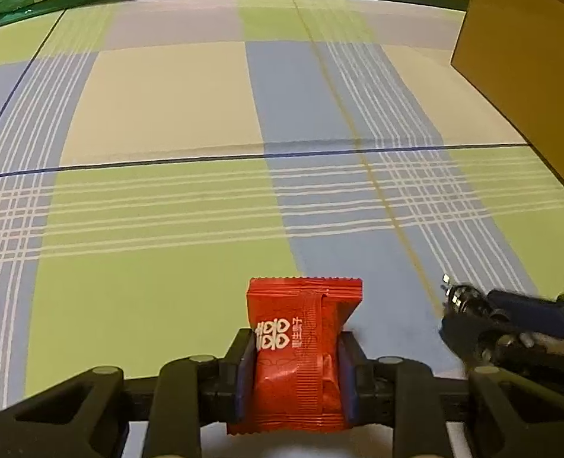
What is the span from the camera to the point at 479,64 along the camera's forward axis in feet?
1.27

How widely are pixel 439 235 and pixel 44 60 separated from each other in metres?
0.39

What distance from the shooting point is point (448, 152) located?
1.069ft

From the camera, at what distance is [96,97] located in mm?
331

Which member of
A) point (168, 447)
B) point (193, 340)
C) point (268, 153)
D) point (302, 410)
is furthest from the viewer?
point (268, 153)

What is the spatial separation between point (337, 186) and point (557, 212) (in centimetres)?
17.8

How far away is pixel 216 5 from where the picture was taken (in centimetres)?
47.2

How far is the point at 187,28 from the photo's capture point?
424 mm

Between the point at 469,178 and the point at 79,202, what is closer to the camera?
the point at 79,202

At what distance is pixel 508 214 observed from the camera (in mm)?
288

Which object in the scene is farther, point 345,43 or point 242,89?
point 345,43

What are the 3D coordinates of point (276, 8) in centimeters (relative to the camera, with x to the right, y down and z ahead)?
(-0.8, -25.9, 47.6)

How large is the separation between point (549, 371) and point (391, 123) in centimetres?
25.0

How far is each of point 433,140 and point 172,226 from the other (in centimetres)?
21.3

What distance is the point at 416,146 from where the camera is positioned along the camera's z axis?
326mm

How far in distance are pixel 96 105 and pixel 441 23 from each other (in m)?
0.44

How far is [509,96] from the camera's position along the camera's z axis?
0.36 metres

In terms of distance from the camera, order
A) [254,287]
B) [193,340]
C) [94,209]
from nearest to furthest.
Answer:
[254,287]
[193,340]
[94,209]

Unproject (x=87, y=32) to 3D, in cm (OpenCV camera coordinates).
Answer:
(-20.9, -20.8, 40.7)

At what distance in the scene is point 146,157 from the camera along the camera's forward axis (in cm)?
28.9

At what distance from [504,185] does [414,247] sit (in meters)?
0.11

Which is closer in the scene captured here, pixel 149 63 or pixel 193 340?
pixel 193 340

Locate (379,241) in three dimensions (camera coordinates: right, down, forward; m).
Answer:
(0.058, 0.007, 0.260)
